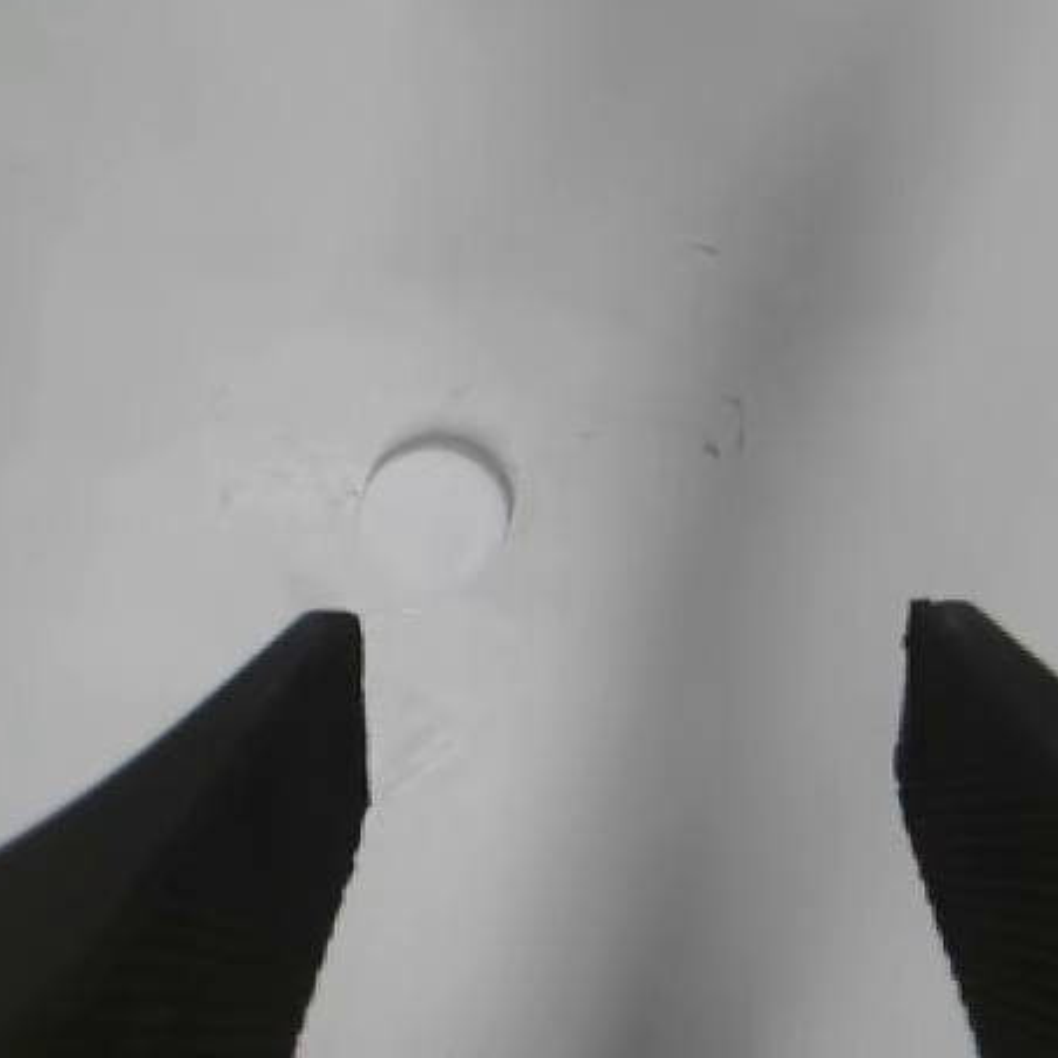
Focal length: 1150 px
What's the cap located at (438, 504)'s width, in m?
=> Somewhere near 0.042 m.
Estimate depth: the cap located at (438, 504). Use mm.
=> Maybe 307 mm.
